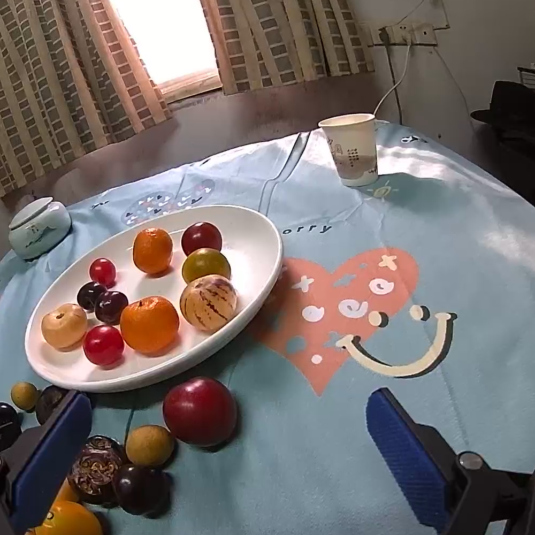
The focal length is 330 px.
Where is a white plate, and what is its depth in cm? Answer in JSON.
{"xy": [251, 249], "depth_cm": 30.7}
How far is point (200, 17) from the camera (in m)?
0.78
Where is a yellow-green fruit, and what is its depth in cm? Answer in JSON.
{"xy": [150, 445], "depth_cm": 16.8}
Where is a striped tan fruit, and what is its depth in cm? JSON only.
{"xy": [207, 303], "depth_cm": 22.5}
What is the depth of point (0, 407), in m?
0.21
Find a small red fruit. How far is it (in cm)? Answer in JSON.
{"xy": [201, 413], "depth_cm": 16.4}
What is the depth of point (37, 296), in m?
0.41
